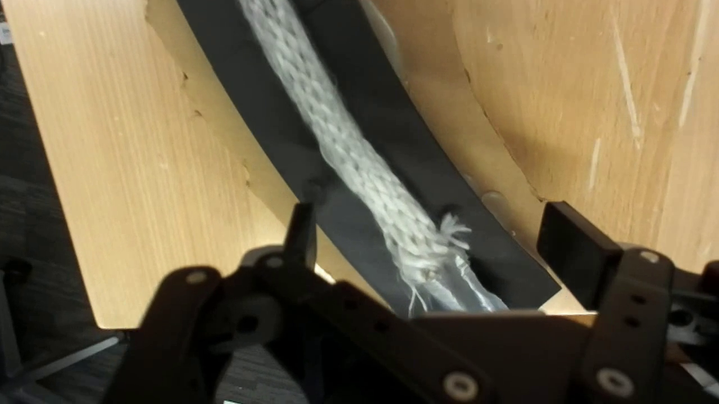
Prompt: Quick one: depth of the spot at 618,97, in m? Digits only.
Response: 0.236

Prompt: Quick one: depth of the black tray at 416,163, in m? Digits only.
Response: 0.176

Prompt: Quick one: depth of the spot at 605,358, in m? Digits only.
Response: 0.074

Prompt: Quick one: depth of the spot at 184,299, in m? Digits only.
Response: 0.098

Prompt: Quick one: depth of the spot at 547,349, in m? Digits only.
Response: 0.086

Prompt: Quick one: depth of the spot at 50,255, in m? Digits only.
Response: 1.256

